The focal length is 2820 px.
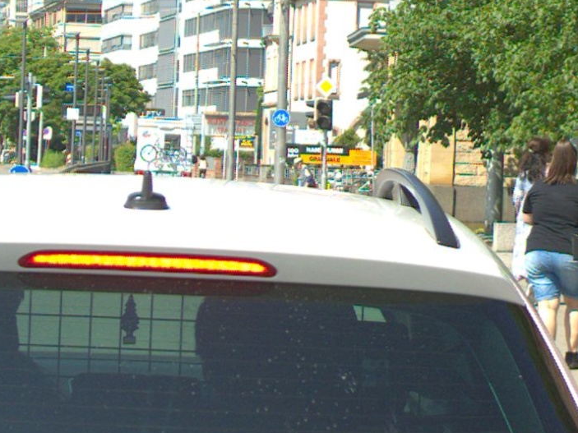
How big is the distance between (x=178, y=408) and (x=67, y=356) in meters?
0.19

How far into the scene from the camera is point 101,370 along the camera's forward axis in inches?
151

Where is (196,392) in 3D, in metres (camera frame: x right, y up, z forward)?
(-0.12, -0.23, 3.69)

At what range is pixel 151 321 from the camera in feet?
12.9

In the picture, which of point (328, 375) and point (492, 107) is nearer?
point (328, 375)

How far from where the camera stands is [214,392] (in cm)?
364

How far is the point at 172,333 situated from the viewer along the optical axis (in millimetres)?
3908

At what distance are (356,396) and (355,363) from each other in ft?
0.33

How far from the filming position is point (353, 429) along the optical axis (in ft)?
12.6

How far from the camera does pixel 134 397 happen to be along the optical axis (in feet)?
12.4

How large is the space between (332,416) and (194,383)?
8.2 inches

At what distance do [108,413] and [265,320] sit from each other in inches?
14.8

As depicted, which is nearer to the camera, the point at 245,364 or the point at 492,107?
the point at 245,364

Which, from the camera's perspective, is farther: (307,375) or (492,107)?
(492,107)

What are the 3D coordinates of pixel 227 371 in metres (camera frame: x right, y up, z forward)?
(-0.08, -0.20, 3.74)

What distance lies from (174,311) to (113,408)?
19 centimetres

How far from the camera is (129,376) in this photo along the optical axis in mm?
3882

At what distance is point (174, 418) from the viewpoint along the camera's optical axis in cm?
385

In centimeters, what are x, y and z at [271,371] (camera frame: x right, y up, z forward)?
(-2, -20, 373)

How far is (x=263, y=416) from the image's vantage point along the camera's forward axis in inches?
144

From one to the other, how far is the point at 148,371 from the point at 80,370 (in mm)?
92
